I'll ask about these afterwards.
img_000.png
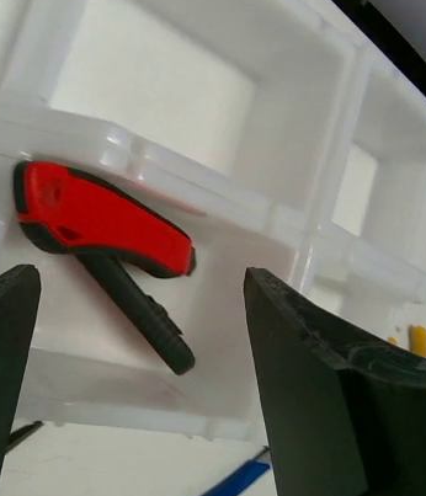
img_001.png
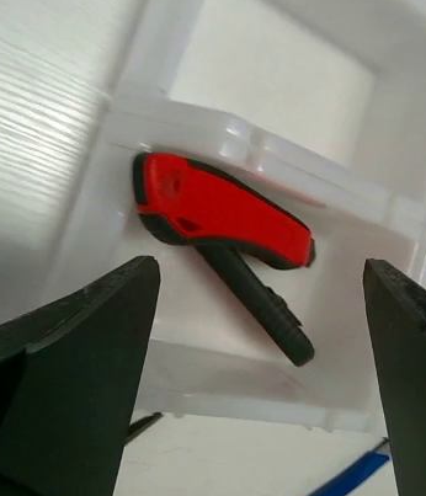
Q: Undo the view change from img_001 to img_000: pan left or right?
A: left
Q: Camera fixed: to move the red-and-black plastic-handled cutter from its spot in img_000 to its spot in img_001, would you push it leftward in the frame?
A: no
